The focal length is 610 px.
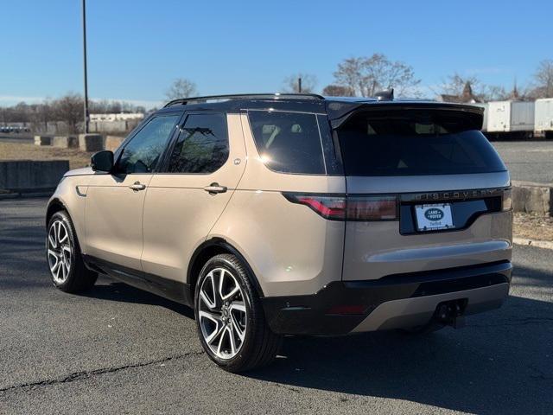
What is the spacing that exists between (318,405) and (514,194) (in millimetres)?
8212

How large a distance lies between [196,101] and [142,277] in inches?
58.8

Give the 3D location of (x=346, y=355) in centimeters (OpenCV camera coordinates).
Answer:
(52, 111, 459)

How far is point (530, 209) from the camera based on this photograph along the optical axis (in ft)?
34.9

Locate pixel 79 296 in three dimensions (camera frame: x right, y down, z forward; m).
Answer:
(-1.96, 0.88, 6.11)

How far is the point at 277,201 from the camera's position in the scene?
3.75 m

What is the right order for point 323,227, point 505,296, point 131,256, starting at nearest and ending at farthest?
point 323,227 < point 505,296 < point 131,256

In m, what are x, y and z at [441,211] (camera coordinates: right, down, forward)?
(1.03, 0.02, 3.83)

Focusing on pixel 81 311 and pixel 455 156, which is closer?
pixel 455 156

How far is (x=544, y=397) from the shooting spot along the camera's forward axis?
388cm

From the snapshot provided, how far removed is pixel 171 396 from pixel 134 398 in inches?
8.8

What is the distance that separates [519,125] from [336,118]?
50.7 meters

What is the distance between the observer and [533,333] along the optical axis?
203 inches

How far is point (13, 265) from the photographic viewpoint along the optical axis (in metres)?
7.26

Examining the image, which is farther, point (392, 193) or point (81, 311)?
point (81, 311)

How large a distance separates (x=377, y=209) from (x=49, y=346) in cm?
272

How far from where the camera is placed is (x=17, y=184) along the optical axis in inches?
588

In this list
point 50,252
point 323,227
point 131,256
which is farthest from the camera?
point 50,252

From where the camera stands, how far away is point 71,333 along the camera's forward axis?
493 cm

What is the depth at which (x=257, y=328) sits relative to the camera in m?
3.88

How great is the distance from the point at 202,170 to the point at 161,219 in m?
0.57

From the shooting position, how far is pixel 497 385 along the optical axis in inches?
160
